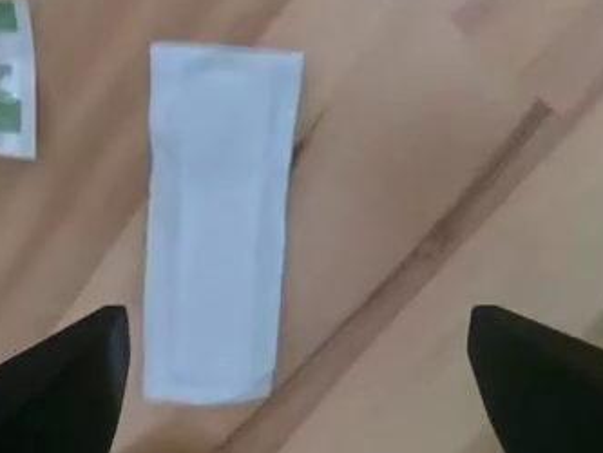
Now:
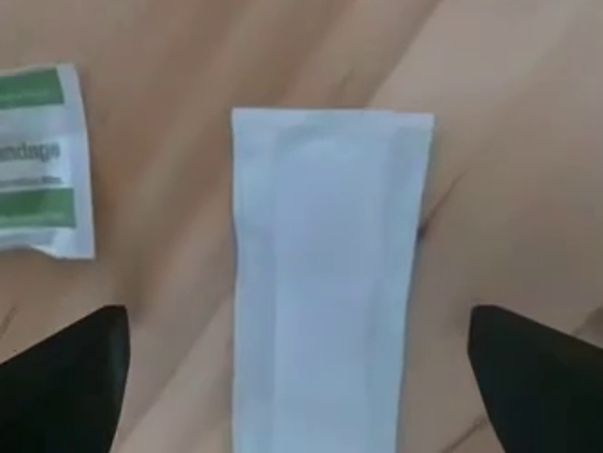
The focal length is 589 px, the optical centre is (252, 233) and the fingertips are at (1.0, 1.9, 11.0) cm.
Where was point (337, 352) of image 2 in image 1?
[231, 250]
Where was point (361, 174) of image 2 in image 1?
[249, 100]
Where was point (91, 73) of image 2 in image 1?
[39, 7]
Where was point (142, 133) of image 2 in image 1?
[78, 58]
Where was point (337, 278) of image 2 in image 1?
[231, 185]
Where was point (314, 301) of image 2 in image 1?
[212, 205]
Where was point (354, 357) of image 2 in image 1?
[245, 256]
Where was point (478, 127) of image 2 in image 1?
[338, 71]
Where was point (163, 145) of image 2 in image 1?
[95, 69]
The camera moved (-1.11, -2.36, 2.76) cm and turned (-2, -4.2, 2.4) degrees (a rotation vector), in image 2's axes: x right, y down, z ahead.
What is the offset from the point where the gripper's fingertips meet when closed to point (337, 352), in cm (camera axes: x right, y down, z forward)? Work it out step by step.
In image 1: (231, 250)
Lens distortion: small
With the camera's turn undone = (231, 250) rotated by (2, 4.2, -2.4) degrees = (274, 229)
Disparity in y = 229 - 352 = -123 px
Pixels from centre = 229 - 233 = -4 px
Depth = (focal length * move down - pixels from centre * move ahead) / disparity = (589 * (-2.36) - (-4) * 2.76) / (-123) = (-1390.04 - (-11.04)) / (-123) = -1379 / (-123) = 11.2 cm
Right of the camera = (x - centre x) * depth / focal length = (337 - 252) * 11.2 / 589 = 1.6 cm
Down from the camera = (y - centre y) * depth / focal length = (352 - 233) * 11.2 / 589 = 2.3 cm
From the fingertips = (right, down, depth) - fingertips = (1.6, 2.3, 11.2) - (1.0, 1.9, 11.0) = (0.6, 0.4, 0.2) cm
Would closing now pinch that exact spot? yes
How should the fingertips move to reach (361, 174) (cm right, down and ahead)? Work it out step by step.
In image 1: (249, 100)
Lens distortion: small
With the camera's turn undone = (249, 100) rotated by (2, 4.2, -2.4) degrees = (286, 77)
Disparity in y = 77 - 174 = -97 px
Pixels from centre = 77 - 233 = -156 px
Depth = (focal length * move down - pixels from centre * move ahead) / disparity = (589 * (-2.36) - (-156) * 2.76) / (-97) = (-1390.04 - (-430.56)) / (-97) = -959.48 / (-97) = 9.9 cm
Right of the camera = (x - centre x) * depth / focal length = (361 - 252) * 9.9 / 589 = 1.8 cm
Down from the camera = (y - centre y) * depth / focal length = (174 - 233) * 9.9 / 589 = -1.0 cm
From the fingertips = (right, down, depth) - fingertips = (1.8, -1.0, 9.9) - (1.0, 1.9, 11.0) = (0.8, -2.9, -1.1) cm
Would closing now pinch that exact spot? no
